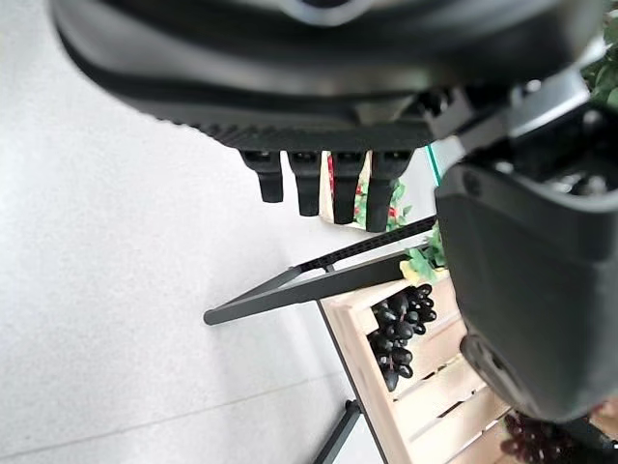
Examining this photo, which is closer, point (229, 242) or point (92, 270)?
point (92, 270)

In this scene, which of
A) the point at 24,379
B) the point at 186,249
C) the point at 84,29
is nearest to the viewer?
the point at 84,29

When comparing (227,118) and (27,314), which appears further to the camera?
(27,314)

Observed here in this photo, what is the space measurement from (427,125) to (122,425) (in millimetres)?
613

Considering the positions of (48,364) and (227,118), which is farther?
(48,364)

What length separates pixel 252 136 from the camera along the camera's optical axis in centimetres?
8.1

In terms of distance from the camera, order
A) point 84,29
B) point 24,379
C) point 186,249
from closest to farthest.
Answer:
point 84,29
point 24,379
point 186,249

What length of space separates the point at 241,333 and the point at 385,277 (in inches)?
17.48

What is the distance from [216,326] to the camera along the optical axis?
0.637m

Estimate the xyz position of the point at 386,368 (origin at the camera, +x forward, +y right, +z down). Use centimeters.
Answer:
(37.3, 8.2, 16.1)

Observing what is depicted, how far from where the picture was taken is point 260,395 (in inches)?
26.24

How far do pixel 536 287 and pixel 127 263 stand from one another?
2.048ft

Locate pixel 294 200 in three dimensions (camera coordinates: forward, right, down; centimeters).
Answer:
(97.4, -9.2, -13.9)

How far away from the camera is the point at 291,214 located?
0.942 meters

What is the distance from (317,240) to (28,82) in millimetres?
758

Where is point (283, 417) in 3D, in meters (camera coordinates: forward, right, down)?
(0.697, -0.093, 0.415)

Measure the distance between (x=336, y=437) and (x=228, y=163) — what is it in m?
0.789

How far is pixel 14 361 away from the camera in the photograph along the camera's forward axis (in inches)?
15.43

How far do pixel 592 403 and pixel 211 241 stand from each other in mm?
701

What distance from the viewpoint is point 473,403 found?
0.462m

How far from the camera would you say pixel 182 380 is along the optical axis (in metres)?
0.554

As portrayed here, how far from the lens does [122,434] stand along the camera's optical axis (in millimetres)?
461

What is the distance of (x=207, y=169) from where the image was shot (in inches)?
28.89
